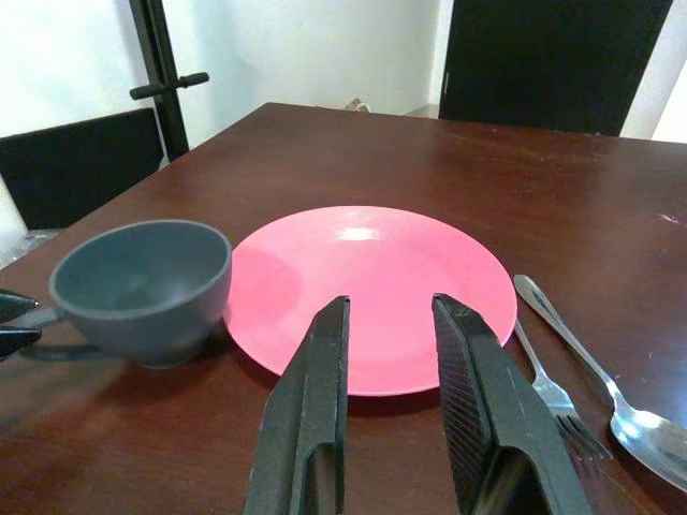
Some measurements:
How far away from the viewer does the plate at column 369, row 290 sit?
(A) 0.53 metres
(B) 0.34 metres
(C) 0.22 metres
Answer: (B)
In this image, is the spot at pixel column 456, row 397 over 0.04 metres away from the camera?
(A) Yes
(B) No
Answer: (A)
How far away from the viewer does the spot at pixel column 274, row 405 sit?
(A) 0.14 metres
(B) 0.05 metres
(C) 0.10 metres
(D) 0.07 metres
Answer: (D)
